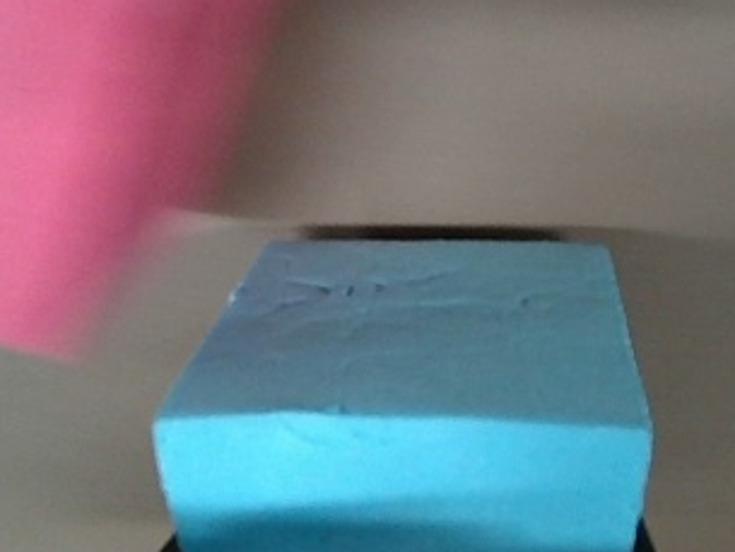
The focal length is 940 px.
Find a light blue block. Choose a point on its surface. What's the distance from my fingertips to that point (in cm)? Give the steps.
Where the fingertips would meet: pixel (421, 546), depth: about 16.4 cm
Light blue block: pixel (406, 425), depth: about 11.2 cm
Forward = object depth - fingertip depth = 11.2 - 16.4 = -5.2 cm
Right of the fingertips: about 0.1 cm
Down from the fingertips: about -3.4 cm
Straight-line distance = sqrt(forward^2 + right^2 + down^2) = sqrt((-5.2)^2 + 0.1^2 + (-3.4)^2) = 6.2 cm
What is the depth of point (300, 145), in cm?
17.5
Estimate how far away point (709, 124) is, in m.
0.171
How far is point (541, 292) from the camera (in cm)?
14.4
